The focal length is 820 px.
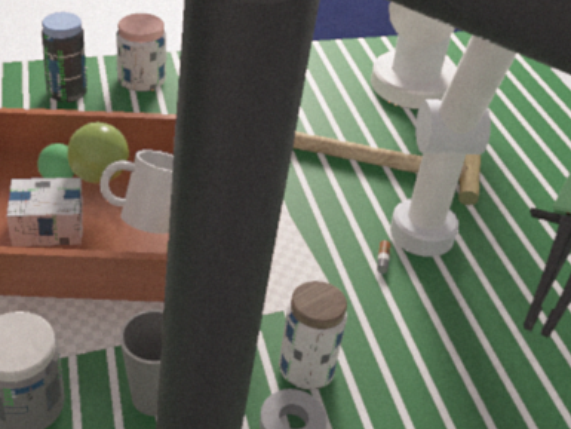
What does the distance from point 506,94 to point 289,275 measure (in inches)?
23.68

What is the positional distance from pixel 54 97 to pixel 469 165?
0.658 m

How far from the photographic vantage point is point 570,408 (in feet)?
3.197

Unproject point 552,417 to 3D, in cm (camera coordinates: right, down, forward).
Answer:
(29.0, 22.2, 96.2)

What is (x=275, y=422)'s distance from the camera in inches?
34.97

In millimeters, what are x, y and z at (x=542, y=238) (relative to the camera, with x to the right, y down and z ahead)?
(348, 31, 1186)

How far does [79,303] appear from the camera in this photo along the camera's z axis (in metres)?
1.000

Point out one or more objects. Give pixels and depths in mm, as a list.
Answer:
- jar (18, 373): 788 mm

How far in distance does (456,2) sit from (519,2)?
2.3 centimetres

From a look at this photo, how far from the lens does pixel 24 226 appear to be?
103.3 centimetres

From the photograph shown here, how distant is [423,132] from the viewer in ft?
3.400

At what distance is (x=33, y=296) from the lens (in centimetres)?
99.7

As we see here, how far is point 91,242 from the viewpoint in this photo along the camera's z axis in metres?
1.076

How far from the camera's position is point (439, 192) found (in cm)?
107.7
